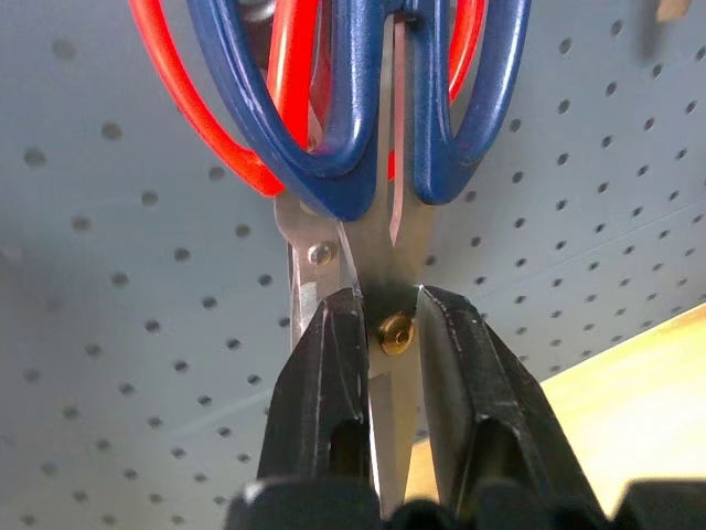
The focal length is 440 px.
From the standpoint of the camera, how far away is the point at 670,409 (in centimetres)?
25.8

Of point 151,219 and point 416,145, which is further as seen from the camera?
point 151,219

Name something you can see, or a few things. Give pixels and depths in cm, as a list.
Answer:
- blue-handled scissors (331, 191): 8.0 cm

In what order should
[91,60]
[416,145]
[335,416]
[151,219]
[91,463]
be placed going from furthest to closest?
1. [91,463]
2. [151,219]
3. [91,60]
4. [416,145]
5. [335,416]

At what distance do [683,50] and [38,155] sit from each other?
0.883 feet

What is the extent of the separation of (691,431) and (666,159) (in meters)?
0.155

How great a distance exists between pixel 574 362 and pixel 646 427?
0.061 metres

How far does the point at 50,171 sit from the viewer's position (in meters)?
0.142

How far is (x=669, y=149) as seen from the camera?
226mm

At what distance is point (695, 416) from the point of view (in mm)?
251

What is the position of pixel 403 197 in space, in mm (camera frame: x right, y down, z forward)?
(11, -15, 92)

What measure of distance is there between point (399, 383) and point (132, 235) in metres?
0.113

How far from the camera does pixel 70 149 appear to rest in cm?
14.1

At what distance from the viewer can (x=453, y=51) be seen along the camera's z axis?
9.6 cm

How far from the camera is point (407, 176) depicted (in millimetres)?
90

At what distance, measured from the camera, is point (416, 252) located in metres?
0.105

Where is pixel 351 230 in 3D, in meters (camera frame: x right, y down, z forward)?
(0.000, -0.008, 0.089)

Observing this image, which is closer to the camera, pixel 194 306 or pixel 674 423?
pixel 194 306
